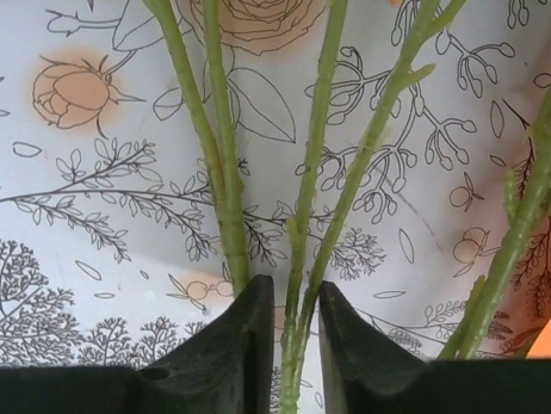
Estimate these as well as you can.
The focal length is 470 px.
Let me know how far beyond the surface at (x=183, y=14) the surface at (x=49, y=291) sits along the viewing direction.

Approximately 24 mm.

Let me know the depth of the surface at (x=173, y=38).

121 mm.

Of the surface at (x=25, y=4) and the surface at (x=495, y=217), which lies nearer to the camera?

The surface at (x=25, y=4).

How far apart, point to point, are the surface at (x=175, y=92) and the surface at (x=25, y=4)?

About 40 mm apart.

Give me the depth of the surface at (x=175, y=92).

Somewhere near 127 mm.

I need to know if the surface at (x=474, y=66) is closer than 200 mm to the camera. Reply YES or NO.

YES

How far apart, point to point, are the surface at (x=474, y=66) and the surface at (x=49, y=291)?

Best guess: 143 mm.

